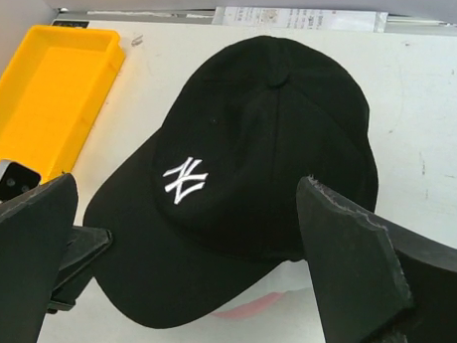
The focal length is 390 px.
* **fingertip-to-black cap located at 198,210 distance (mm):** 133
